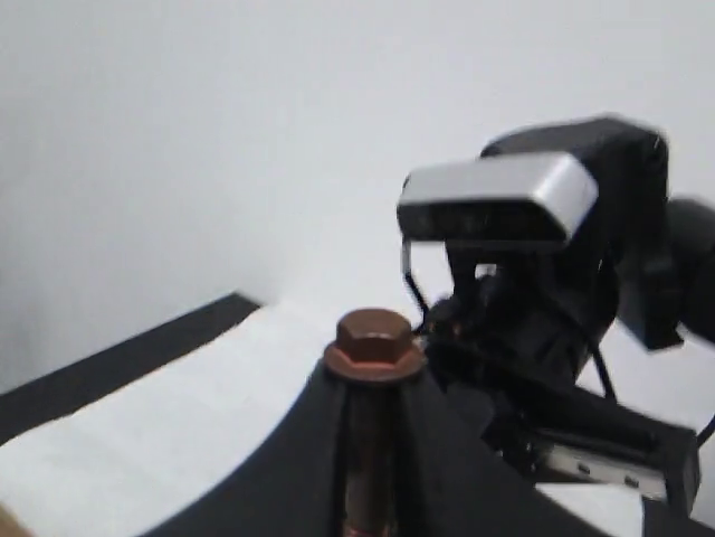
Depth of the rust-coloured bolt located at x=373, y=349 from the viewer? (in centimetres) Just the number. 10.7
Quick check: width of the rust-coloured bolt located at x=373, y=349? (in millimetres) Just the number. 19
